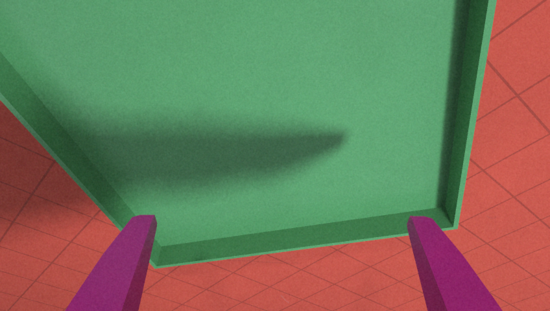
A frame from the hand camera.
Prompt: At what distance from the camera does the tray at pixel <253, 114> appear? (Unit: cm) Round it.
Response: 15 cm

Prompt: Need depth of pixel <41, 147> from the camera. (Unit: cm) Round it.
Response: 17 cm

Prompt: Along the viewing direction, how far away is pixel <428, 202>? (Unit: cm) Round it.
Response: 19 cm

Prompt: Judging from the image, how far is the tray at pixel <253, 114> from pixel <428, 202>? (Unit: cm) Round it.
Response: 10 cm

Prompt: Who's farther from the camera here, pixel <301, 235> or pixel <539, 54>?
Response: pixel <301, 235>

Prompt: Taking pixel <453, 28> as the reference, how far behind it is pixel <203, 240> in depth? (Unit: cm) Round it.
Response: 9 cm

